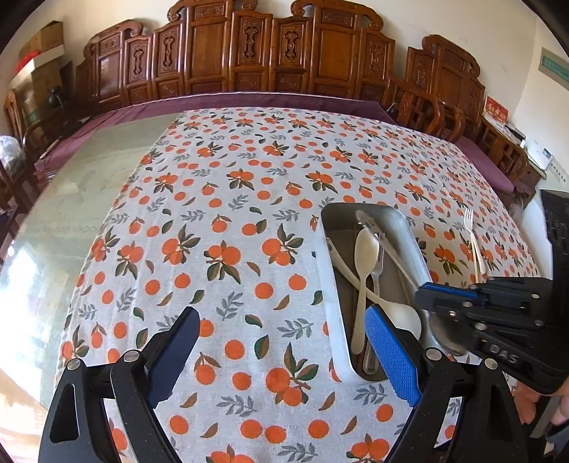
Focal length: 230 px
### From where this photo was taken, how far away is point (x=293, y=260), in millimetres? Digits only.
286

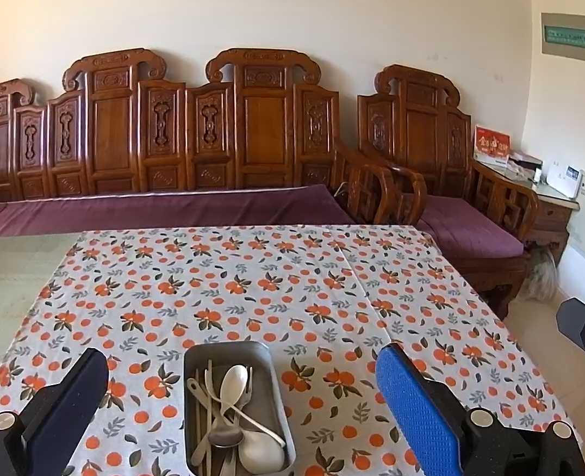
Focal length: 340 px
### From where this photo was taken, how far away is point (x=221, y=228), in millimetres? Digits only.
881

